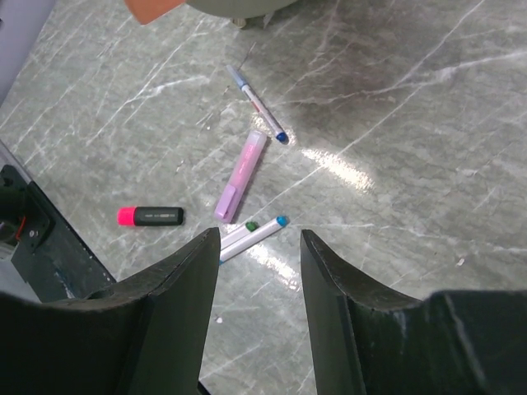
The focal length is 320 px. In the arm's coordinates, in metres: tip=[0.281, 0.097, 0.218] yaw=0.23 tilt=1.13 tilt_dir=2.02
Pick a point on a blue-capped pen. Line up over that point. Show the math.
Blue-capped pen: pixel (242, 84)
Spot straight below the gripper: (349, 251)
Error right in the picture ≈ -0.121 m
Error up in the picture ≈ 0.209 m
Picture right, in the arm's axes = (cos(yaw), sin(yaw)) = (cos(0.23), sin(0.23)) = (0.974, 0.228)
Picture up, in the arm's axes = (-sin(yaw), cos(yaw)) = (-0.228, 0.974)
Move = error right · picture right + error up · picture up = -0.121 · (0.974, 0.228) + 0.209 · (-0.228, 0.974) = (-0.166, 0.176) m
Target = tip + move = (0.281, 0.097) + (-0.166, 0.176) = (0.115, 0.273) m
Distance to move = √((-0.166)² + 0.176²) = 0.242 m
Lined up already (within 0.02 m)? 0.242 ≥ 0.02, so no
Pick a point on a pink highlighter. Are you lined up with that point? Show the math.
Pink highlighter: pixel (233, 192)
Spot straight below the gripper: (349, 251)
Error right in the picture ≈ -0.129 m
Error up in the picture ≈ 0.069 m
Picture right, in the arm's axes = (cos(yaw), sin(yaw)) = (cos(0.23), sin(0.23)) = (0.974, 0.228)
Picture up, in the arm's axes = (-sin(yaw), cos(yaw)) = (-0.228, 0.974)
Move = error right · picture right + error up · picture up = -0.129 · (0.974, 0.228) + 0.069 · (-0.228, 0.974) = (-0.141, 0.038) m
Target = tip + move = (0.281, 0.097) + (-0.141, 0.038) = (0.140, 0.135) m
Distance to move = √((-0.141)² + 0.038²) = 0.146 m
Lined up (within 0.02 m)? 0.146 ≥ 0.02, so no
